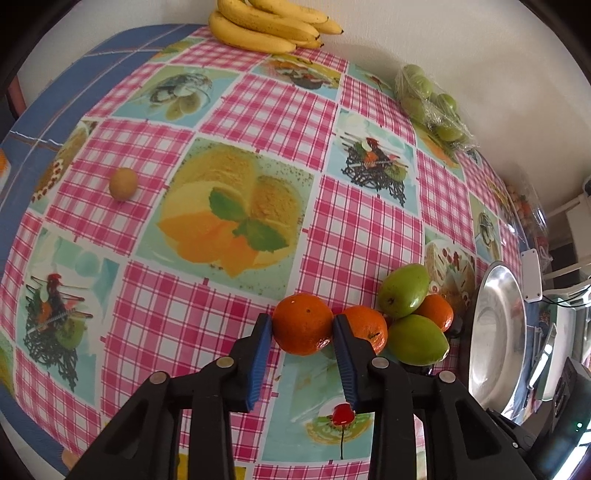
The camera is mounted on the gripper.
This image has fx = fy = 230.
Checking the orange at (303, 323) against pixel (455, 188), the farther from the camera turns out to be pixel (455, 188).
The estimated depth of pixel (305, 395) from the camera is 14.4 centimeters.
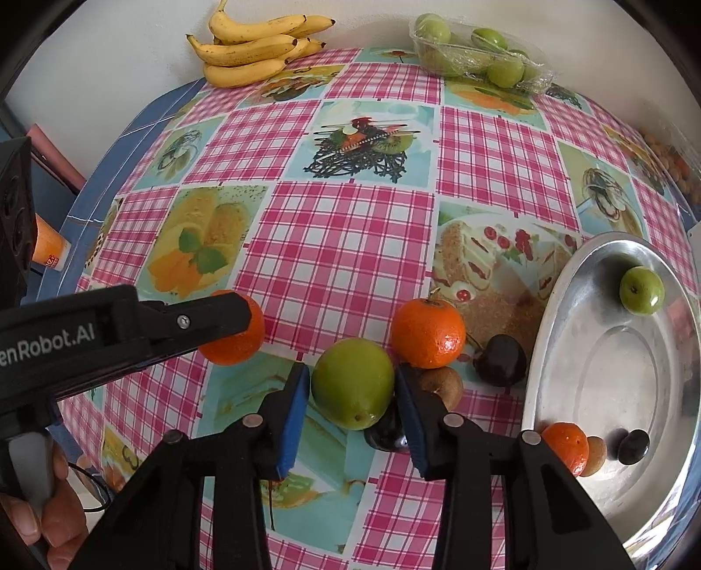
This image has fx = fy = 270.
Checking pixel (537, 253) against the green fruit at (352, 382), the farther from the camera turns out to be pixel (537, 253).
The estimated depth of pixel (207, 459) from the camera is 6.3 centimeters.
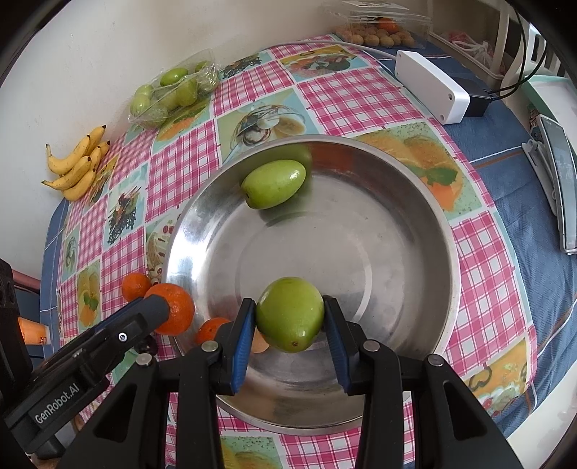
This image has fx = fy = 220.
Checking the green fruit at (289, 315) against pixel (258, 277), the farther from the camera turns out to be pixel (258, 277).
The estimated depth of pixel (165, 120) from the camera is 31.6 centimeters.
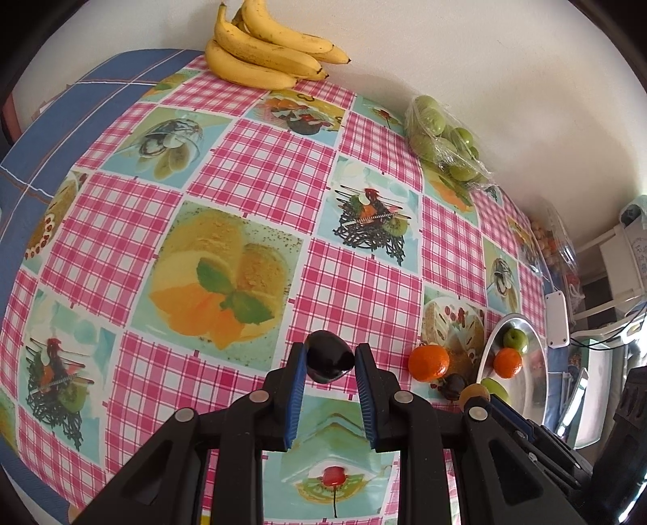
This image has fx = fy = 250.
Checking pixel (269, 349) against the dark plum at (328, 362), the farther from the camera turns out to be pixel (269, 349).
The estimated depth of pixel (127, 211) from the camera is 16.0 centimeters.
